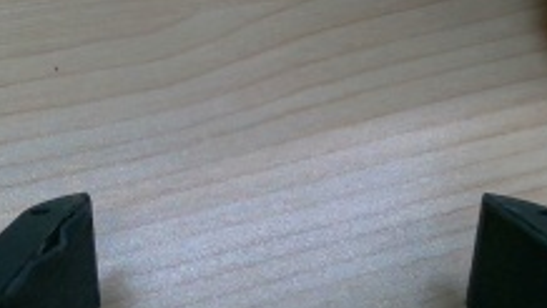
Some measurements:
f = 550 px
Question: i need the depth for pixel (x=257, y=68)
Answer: Roughly 0.135 m

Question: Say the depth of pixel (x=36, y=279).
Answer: Roughly 0.065 m

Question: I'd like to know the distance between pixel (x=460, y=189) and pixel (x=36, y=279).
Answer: Roughly 0.089 m

